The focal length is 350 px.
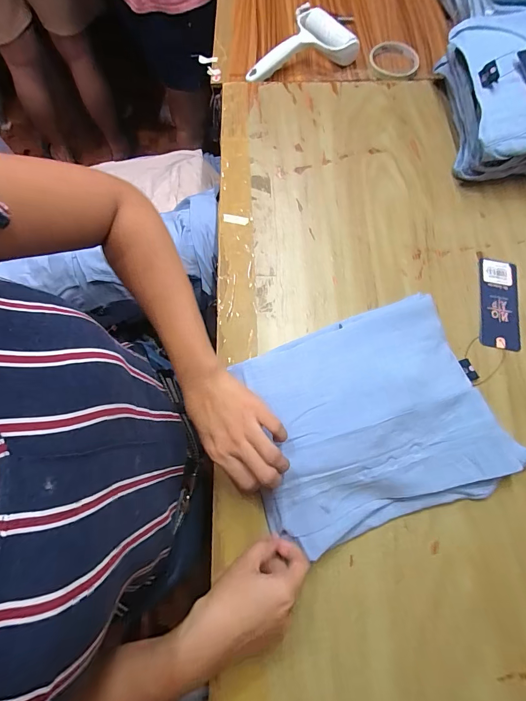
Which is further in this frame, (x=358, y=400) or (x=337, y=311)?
(x=337, y=311)

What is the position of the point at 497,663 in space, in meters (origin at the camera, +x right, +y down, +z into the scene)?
(0.210, 0.277, 0.363)

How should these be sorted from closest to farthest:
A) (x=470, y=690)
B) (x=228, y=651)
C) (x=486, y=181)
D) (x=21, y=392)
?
(x=21, y=392) → (x=228, y=651) → (x=470, y=690) → (x=486, y=181)

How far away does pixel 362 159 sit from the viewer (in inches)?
19.45

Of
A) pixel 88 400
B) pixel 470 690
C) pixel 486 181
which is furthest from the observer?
pixel 486 181

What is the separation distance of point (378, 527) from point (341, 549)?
0.142ft

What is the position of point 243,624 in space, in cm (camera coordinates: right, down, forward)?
(-1.6, 20.5, 29.4)

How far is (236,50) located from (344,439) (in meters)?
0.669

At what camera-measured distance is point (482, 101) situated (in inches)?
16.86

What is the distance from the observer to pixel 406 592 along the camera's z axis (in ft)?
1.227

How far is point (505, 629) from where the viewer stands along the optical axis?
1.215 feet

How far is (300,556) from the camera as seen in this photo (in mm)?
346

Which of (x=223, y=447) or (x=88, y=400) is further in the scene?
(x=223, y=447)

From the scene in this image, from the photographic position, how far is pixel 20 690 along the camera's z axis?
0.561 ft

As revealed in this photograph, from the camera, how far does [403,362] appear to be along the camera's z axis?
1.264ft

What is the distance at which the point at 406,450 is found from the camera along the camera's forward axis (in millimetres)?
371

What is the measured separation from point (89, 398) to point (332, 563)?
11.68 inches

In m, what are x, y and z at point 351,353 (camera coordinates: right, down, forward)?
(0.096, -0.001, 0.385)

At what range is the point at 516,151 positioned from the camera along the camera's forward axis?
1.387 ft

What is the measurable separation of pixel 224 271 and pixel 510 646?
47.2cm

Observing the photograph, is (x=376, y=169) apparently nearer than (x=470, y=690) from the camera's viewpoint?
No

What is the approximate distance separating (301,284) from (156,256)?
0.672ft

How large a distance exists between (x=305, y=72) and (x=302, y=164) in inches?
8.56
